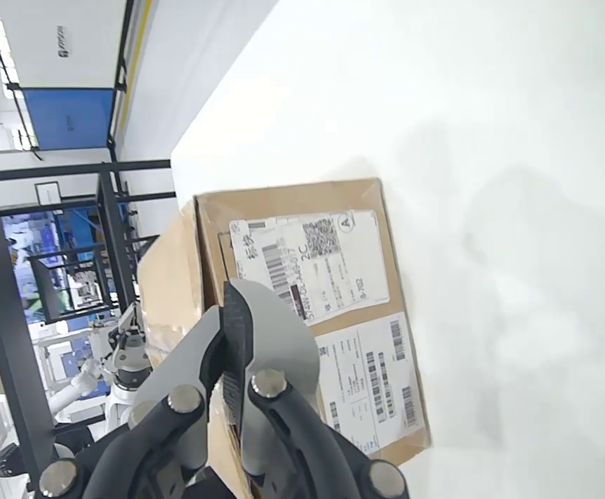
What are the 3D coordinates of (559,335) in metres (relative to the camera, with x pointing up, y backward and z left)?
(-0.049, -0.207, -0.144)

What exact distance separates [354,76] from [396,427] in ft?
0.942

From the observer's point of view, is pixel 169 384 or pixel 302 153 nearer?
pixel 169 384

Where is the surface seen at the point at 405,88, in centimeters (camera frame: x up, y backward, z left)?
(11.3, -26.7, -7.2)

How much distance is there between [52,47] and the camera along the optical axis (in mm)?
2621

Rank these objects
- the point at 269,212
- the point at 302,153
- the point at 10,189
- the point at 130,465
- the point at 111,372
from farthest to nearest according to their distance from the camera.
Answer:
the point at 10,189 → the point at 111,372 → the point at 302,153 → the point at 269,212 → the point at 130,465

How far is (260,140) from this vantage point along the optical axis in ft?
1.541

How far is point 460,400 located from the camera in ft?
0.884

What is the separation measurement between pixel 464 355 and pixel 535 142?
147 millimetres

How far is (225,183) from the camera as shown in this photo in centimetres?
59.0

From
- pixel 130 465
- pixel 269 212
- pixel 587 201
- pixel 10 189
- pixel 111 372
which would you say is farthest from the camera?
pixel 10 189

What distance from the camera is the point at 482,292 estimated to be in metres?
0.241

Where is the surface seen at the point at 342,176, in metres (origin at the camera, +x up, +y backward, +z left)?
(0.066, -0.343, -0.036)

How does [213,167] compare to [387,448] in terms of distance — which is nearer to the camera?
[387,448]

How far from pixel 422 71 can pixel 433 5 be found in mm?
39

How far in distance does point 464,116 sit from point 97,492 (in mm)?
260

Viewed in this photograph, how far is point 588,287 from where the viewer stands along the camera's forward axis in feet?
0.635

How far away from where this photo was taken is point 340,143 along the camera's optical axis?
1.104 feet

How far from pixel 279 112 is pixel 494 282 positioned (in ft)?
0.975

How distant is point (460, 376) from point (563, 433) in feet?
0.230

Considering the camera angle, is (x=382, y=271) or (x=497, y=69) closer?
(x=497, y=69)

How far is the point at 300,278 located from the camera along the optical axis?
245mm

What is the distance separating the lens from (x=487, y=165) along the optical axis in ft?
0.748
